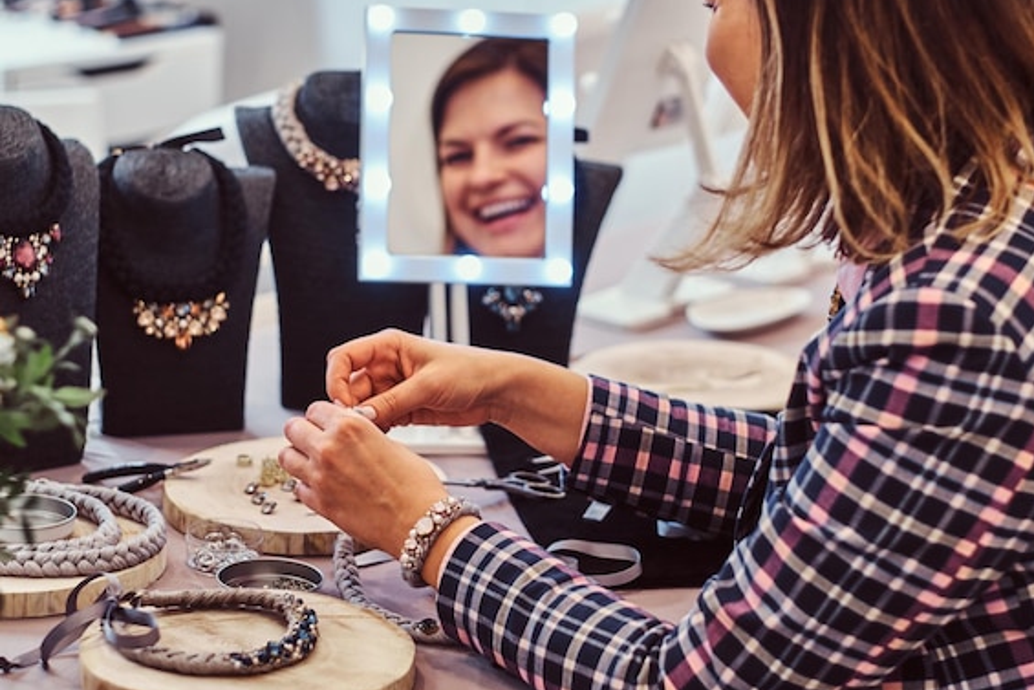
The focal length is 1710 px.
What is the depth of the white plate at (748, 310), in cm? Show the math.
Opposite edges: (687, 320), (811, 299)
Actual size ≈ 14.4 cm
Size in the image = √((811 - 687)² + (320 - 299)²) = 126 px
Distance = focal length · actual size / size in the image = 1710 · 14.4 / 126 = 195.4 cm
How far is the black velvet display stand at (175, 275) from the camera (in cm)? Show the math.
Opposite edges: (186, 149), (182, 435)
Actual size ≈ 23.9 cm
Size in the image = √((186 - 182)² + (435 - 149)²) = 286 px
Distance = focal length · actual size / size in the image = 1710 · 23.9 / 286 = 142.9 cm
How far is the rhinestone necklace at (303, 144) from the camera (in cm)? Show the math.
Opposite edges: (283, 89), (356, 193)
Actual size ≈ 11.1 cm
Size in the image = √((356 - 283)² + (193 - 89)²) = 127 px
Distance = focal length · actual size / size in the image = 1710 · 11.1 / 127 = 149.5 cm
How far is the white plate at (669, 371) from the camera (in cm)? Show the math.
Opposite edges: (575, 361), (790, 391)
Actual size ≈ 21.4 cm
Size in the image = √((790 - 575)² + (391 - 361)²) = 217 px
Distance = focal length · actual size / size in the image = 1710 · 21.4 / 217 = 168.6 cm
